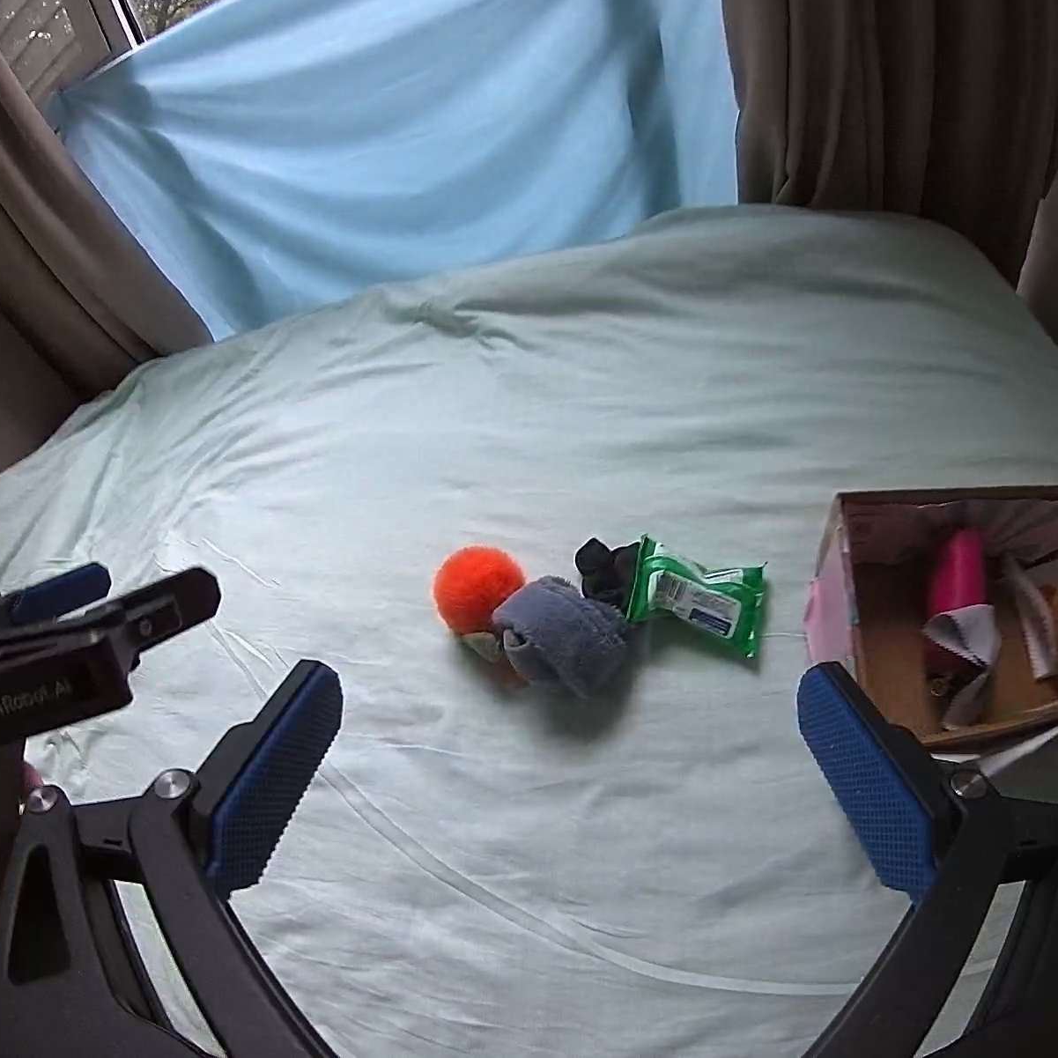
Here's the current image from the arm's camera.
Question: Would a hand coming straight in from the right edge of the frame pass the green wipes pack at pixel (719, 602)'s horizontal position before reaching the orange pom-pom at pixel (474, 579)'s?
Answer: yes

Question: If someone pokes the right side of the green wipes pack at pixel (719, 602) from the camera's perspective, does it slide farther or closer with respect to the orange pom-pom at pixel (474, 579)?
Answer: closer

